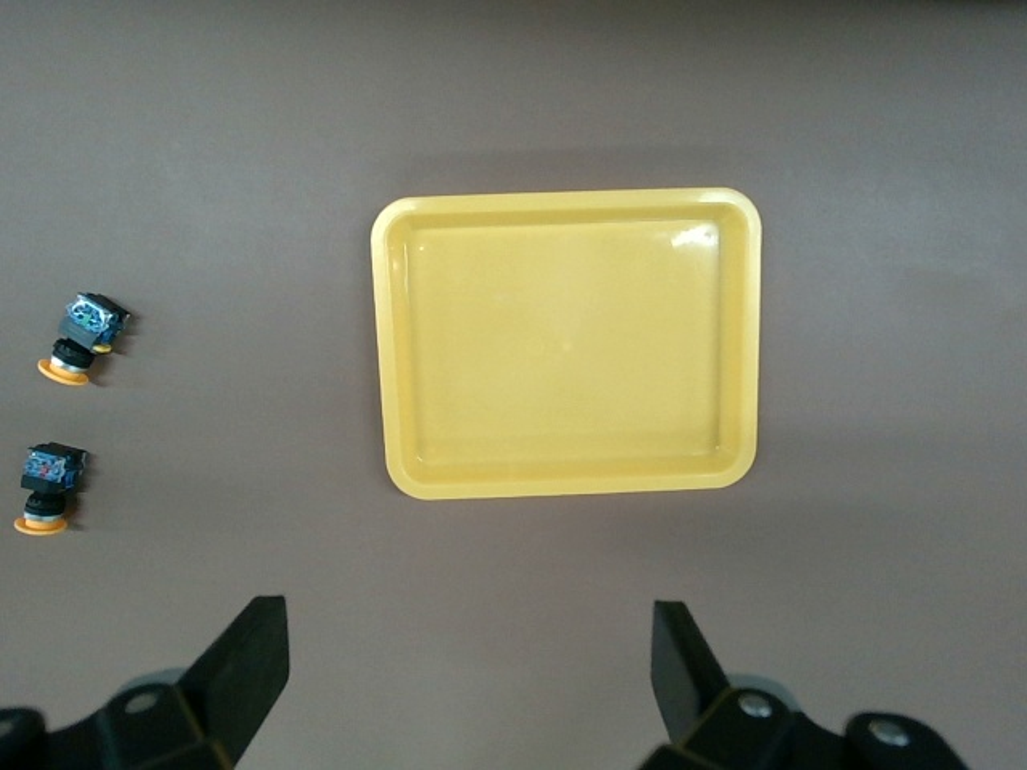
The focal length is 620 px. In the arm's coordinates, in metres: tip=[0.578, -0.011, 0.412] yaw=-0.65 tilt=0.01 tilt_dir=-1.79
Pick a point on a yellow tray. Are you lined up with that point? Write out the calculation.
Yellow tray: at (568, 336)
Where the gripper would land: (499, 396)
Gap right in the picture ≈ 0.063 m
Gap up in the picture ≈ 0.054 m
Picture right, in the arm's axes = (cos(yaw), sin(yaw)) = (cos(-0.65), sin(-0.65)) = (0.796, -0.605)
Picture up, in the arm's axes = (-sin(yaw), cos(yaw)) = (0.605, 0.796)
Move = gap right * picture right + gap up * picture up = 0.063 * (0.796, -0.605) + 0.054 * (0.605, 0.796) = (0.083, 0.005) m
Goal = tip + move = (0.578, -0.011) + (0.083, 0.005) = (0.661, -0.006) m
Length of the move = sqrt(0.083^2 + 0.005^2) = 0.083 m
Lined up (within 0.02 m)? 0.083 >= 0.02, so no
